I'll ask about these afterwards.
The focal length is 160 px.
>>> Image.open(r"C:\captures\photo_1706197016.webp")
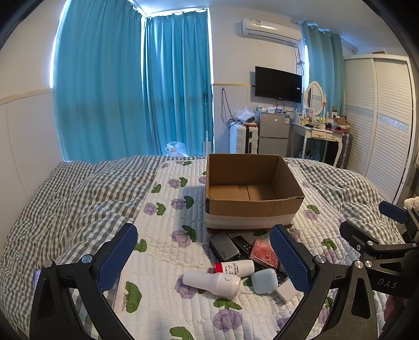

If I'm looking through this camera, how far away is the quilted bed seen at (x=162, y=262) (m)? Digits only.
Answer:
0.274
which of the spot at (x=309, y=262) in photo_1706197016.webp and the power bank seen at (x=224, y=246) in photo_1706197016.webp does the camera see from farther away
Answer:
power bank seen at (x=224, y=246) in photo_1706197016.webp
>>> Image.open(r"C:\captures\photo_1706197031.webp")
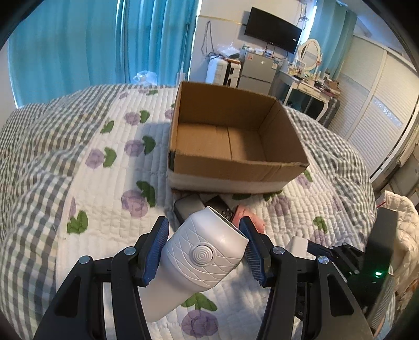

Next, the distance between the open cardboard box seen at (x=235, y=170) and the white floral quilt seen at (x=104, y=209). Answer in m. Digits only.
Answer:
0.191
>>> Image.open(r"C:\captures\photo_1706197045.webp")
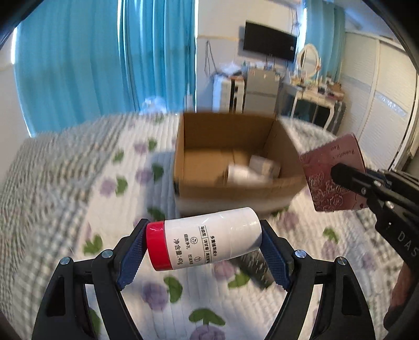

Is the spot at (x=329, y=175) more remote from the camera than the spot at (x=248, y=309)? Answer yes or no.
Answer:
no
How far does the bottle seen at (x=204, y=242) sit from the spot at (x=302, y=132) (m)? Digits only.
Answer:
0.561
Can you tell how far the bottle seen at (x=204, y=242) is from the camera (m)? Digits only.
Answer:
0.091
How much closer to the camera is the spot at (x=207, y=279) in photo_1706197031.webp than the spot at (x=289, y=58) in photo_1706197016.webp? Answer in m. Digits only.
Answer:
1.494
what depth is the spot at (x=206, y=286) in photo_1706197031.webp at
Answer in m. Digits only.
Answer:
0.081
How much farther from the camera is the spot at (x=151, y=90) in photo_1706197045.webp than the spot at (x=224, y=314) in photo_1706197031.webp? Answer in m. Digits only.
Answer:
1.684
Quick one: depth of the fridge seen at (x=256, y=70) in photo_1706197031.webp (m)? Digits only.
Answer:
1.387
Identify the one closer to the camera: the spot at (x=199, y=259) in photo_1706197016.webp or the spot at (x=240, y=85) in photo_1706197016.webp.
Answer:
spot at (x=199, y=259) in photo_1706197016.webp
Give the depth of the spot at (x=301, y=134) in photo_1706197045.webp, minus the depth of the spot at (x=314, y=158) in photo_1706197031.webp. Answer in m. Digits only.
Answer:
0.093
